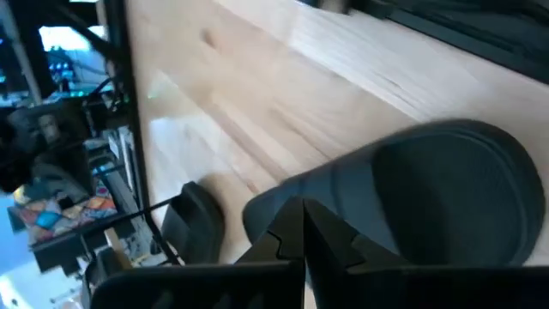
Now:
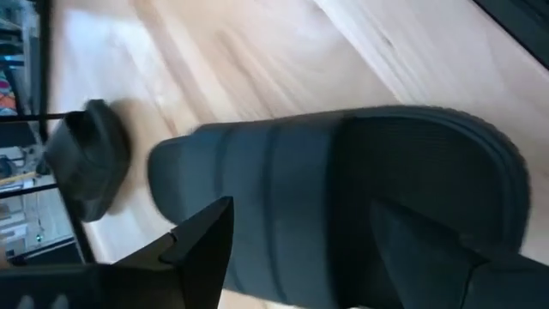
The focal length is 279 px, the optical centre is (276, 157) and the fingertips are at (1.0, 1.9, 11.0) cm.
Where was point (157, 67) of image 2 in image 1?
[228, 144]
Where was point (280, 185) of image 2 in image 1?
[351, 212]
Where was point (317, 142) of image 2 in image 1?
[365, 171]
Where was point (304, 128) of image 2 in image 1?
[354, 163]
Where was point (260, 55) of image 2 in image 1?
[304, 116]
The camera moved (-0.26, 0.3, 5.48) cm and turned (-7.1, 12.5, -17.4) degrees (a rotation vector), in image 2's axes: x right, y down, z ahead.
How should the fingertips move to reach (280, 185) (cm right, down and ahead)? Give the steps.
Same point in image 1: (351, 212)
Lens distortion: small
With the camera's turn undone = (351, 212) rotated by (7.1, -12.5, 17.4) degrees = (275, 186)
Parallax in x = 275 - 280 = -5 px, too small to triangulate
Depth ~ 12.8 cm
Right of the camera = (x - centre x) * depth / focal length = (280 - 276) * 12.8 / 279 = 0.2 cm
Down from the camera = (y - centre y) * depth / focal length = (185 - 157) * 12.8 / 279 = 1.3 cm
From the fingertips = (right, down, depth) - fingertips = (0.2, 1.3, 12.8) - (1.0, 1.9, 11.0) = (-0.8, -0.6, 1.8) cm
If I closed now, would that point be between the fingertips? no
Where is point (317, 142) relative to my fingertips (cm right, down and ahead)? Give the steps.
Same point in image 1: (365, 171)
Lens distortion: small
With the camera's turn undone = (365, 171) rotated by (7.1, -12.5, 17.4) degrees = (299, 153)
Parallax in x = 299 - 317 = -18 px
Pixels from centre = 299 - 276 = 23 px
Depth = (focal length * move right - pixels from centre * move ahead) / parallax = (279 * (-0.26) - 23 * 5.48) / (-18) = (-72.54 - 126.04) / (-18) = -198.58 / (-18) = 11.0 cm
Right of the camera = (x - centre x) * depth / focal length = (317 - 276) * 11.0 / 279 = 1.6 cm
Down from the camera = (y - centre y) * depth / focal length = (142 - 157) * 11.0 / 279 = -0.6 cm
From the fingertips = (right, down, depth) - fingertips = (1.6, -0.6, 11.0) - (1.0, 1.9, 11.0) = (0.6, -2.5, 0.0) cm
If I closed now, would that point be between the fingertips? no
